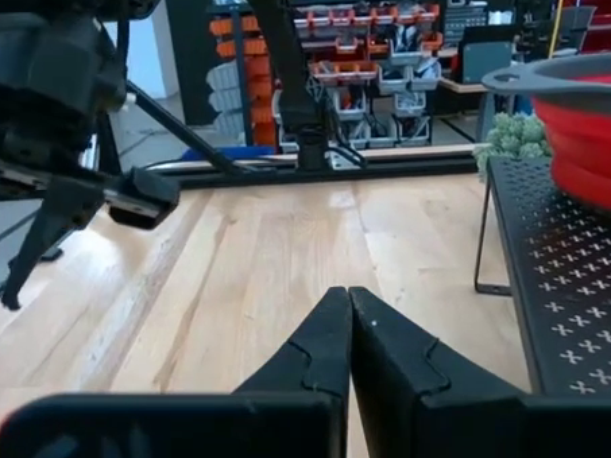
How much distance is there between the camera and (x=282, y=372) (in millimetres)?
64

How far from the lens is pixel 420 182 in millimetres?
738

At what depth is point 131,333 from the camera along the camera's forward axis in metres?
0.411

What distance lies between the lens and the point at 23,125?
244 millimetres

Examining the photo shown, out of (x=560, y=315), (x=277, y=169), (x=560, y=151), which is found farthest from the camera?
(x=277, y=169)

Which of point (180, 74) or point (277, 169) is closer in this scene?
point (277, 169)

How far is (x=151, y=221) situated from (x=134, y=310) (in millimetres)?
171

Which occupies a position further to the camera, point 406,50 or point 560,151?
point 406,50

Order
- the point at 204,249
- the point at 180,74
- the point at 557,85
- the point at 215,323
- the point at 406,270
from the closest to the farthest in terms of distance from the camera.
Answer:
the point at 557,85
the point at 215,323
the point at 406,270
the point at 204,249
the point at 180,74

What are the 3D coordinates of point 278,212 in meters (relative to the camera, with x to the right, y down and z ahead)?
(-0.041, -0.025, 0.657)

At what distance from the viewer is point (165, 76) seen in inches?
190.67

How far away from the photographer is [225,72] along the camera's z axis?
2833 mm

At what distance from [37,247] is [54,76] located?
3.66 inches

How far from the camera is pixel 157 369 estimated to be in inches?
14.30

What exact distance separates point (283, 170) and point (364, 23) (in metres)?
1.770

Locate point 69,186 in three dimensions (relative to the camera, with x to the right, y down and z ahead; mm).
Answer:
(-137, -25, 251)

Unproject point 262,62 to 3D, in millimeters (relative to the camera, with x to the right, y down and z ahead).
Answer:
(-273, -1043, 2734)

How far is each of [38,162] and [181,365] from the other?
199mm

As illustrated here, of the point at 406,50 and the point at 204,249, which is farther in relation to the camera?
the point at 406,50

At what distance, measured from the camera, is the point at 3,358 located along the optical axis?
38.7 cm

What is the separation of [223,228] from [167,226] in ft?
0.283

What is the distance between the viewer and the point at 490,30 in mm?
2211

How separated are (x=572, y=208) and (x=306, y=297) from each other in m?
0.254
